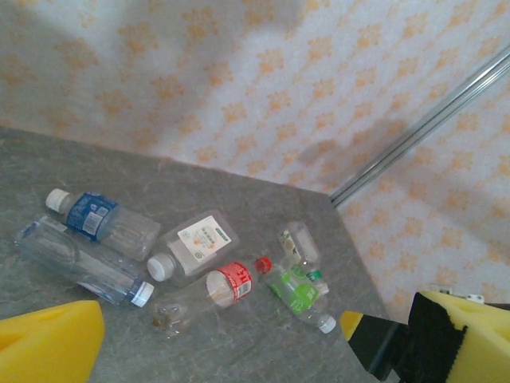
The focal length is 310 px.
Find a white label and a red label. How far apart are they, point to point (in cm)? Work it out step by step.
White label: pixel (204, 237), depth ≈ 53.2 cm
Red label: pixel (237, 275), depth ≈ 50.8 cm
Gap in the image plane ≈ 8.2 cm
Depth gap = 53.2 − 50.8 = 2.4 cm
Total distance = √(gap in the image plane² + depth gap²) = √(8.2² + 2.4²) = 8.5 cm
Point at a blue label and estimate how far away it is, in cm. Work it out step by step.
Position in the image: (92, 207)
Edge pixels: (75, 204), (102, 220)
Apparent size = √((102 − 75)² + (220 − 204)²) = 31 px
Physical size ≈ 4.4 cm
Distance = focal length × physical size ÷ apparent size = 310 × 4.4 ÷ 31 = 44.0 cm
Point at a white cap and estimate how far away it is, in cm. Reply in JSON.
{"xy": [144, 293], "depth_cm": 42.6}
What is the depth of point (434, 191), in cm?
78.3
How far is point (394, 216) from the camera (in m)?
0.86
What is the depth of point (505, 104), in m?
0.69
